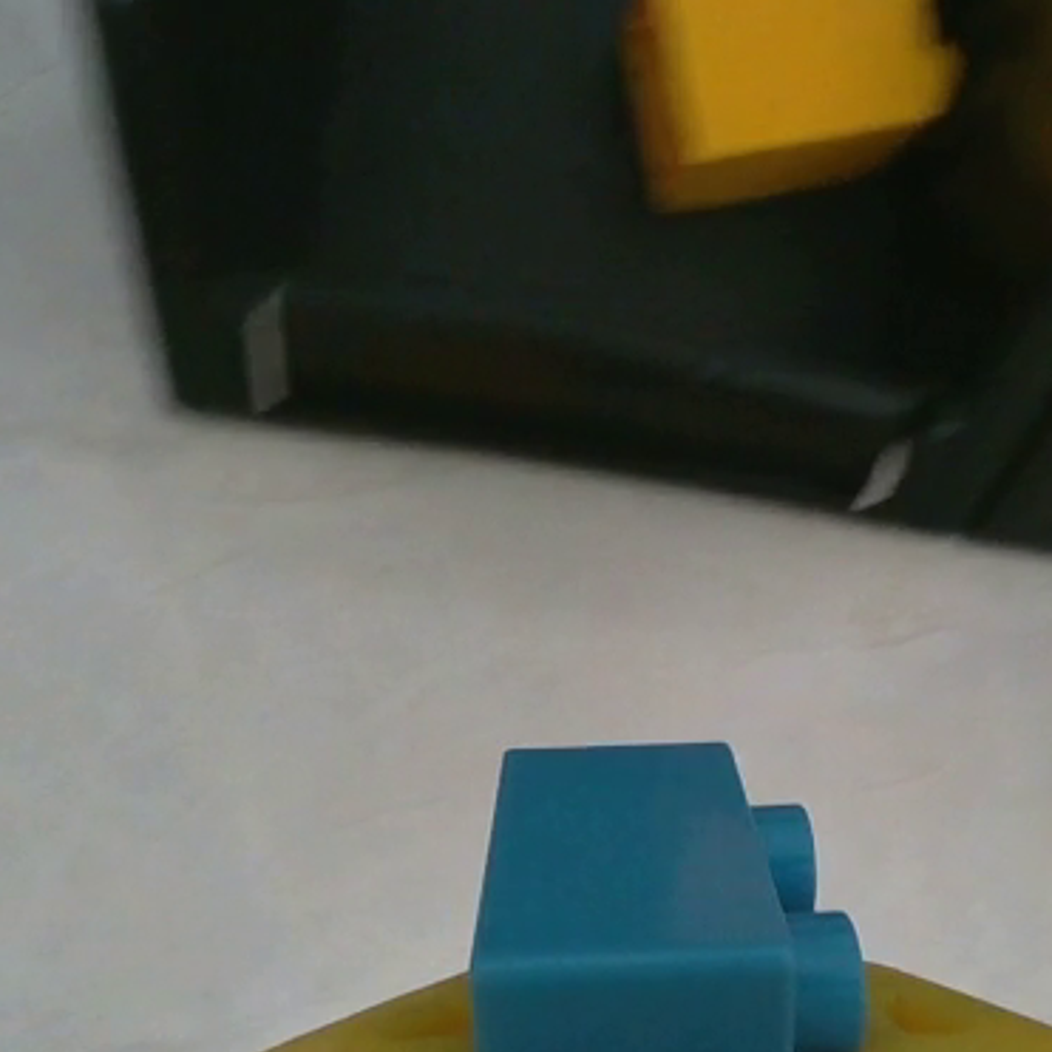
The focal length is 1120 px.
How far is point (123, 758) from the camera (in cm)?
18.8
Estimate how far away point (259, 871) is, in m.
0.193
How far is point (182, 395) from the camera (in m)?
0.154
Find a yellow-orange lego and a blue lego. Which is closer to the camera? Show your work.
Yellow-orange lego: pixel (786, 52), depth ≈ 16.1 cm
Blue lego: pixel (656, 971), depth ≈ 6.0 cm
Depths: 6.0 < 16.1
Closer: blue lego
